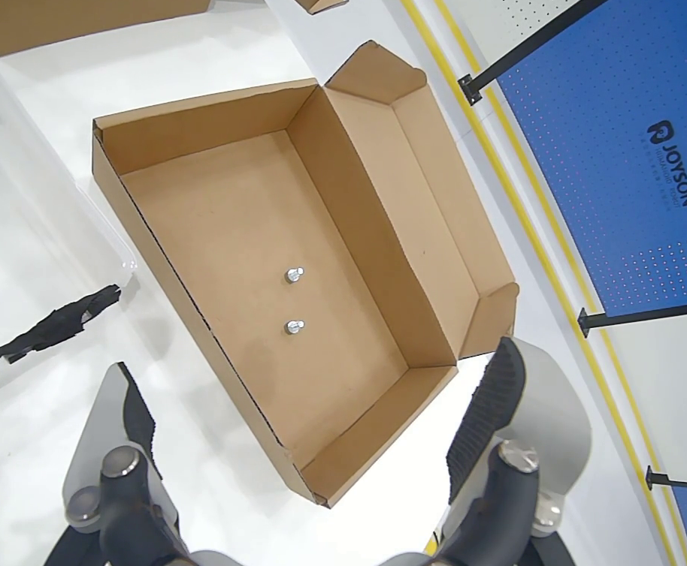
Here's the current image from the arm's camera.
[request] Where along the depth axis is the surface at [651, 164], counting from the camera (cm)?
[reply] 159.0 cm
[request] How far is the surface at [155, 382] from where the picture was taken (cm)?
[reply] 27.7 cm
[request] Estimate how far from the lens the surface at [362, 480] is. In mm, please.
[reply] 369 mm
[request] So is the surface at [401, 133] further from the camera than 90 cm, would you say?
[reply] No
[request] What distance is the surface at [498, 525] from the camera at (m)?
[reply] 0.062 m
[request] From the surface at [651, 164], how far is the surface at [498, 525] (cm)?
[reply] 208.2 cm
